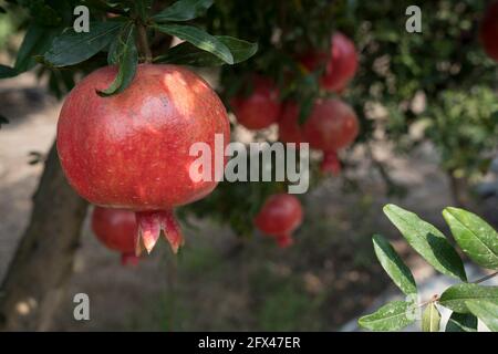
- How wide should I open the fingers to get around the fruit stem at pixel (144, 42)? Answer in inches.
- 0.2 in
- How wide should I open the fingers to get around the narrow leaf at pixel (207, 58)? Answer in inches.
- 0.7 in
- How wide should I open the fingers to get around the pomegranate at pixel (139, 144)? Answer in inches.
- 3.9 in
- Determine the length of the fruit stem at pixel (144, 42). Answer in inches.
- 0.9 in
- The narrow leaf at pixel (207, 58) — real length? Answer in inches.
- 2.3 in
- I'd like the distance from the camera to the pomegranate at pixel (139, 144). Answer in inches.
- 20.5 in
